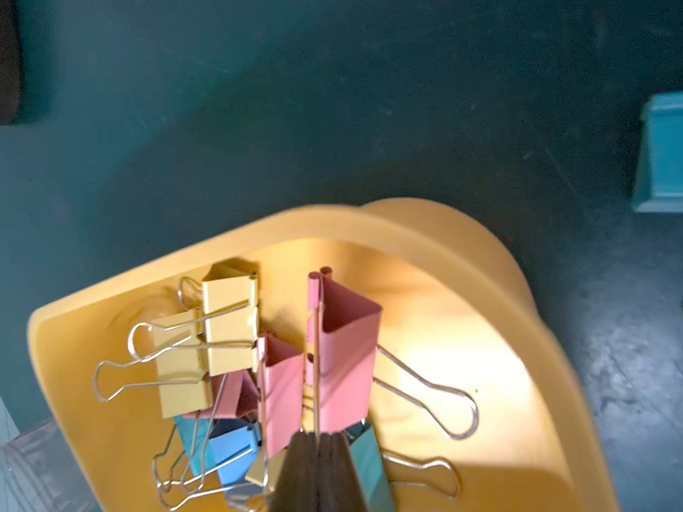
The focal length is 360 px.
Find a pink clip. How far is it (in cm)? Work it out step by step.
Pixel: (351, 315)
Opposite edges: (343, 286), (355, 422)
Size in pixels = sqrt((355 - 343)^2 + (422 - 286)^2) = 137 px
Actual size: about 4.9 cm
Distance = focal length * actual size / size in pixels = 360 * 4.9 / 137 = 12.9 cm
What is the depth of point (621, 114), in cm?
9.6
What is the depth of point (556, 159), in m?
0.106
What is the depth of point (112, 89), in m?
0.196
